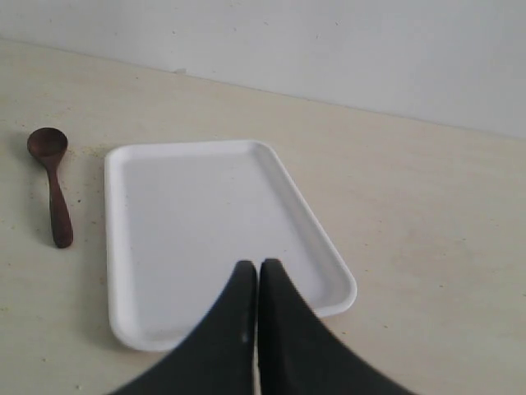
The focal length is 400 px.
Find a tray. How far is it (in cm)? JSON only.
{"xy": [194, 207], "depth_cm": 41.4}
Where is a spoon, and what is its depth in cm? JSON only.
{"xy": [46, 141], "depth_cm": 45.0}
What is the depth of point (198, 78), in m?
0.678
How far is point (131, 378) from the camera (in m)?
0.271
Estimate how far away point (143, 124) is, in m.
0.535
